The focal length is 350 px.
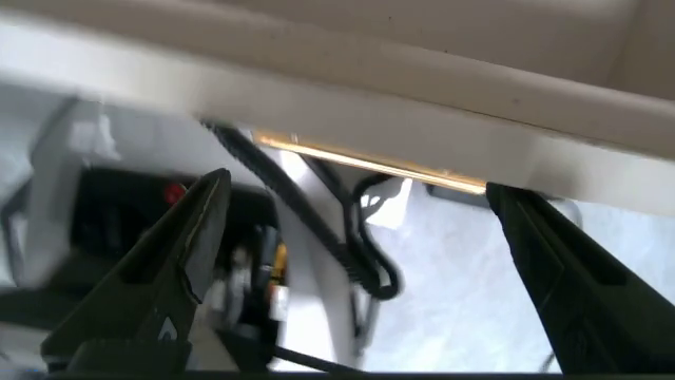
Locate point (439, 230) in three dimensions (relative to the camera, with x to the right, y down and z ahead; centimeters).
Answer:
(19.5, 7.9, 64.4)

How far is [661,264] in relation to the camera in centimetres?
67.2

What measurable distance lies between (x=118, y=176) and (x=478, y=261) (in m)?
0.627

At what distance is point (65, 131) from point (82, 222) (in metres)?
0.141

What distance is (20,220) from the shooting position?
0.477 m

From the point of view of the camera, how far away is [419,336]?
0.767 metres

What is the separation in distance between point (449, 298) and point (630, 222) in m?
0.365

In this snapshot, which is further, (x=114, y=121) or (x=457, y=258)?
(x=457, y=258)

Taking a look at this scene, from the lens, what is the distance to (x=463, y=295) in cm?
70.5

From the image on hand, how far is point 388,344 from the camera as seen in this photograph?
2.587 ft

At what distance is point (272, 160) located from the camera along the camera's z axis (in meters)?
0.373

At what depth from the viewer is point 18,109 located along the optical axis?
43.0 centimetres

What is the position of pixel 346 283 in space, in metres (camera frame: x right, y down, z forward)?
(0.015, 0.126, 0.457)

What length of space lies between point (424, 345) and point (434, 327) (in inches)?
2.38

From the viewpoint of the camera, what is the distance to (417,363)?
805mm

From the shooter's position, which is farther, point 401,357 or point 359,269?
point 401,357

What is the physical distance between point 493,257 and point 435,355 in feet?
0.959

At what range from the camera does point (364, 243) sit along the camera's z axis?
441 millimetres

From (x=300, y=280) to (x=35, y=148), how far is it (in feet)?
1.255

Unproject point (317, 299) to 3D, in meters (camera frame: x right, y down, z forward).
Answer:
(-0.023, 0.146, 0.454)

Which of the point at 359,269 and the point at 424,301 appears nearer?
the point at 359,269
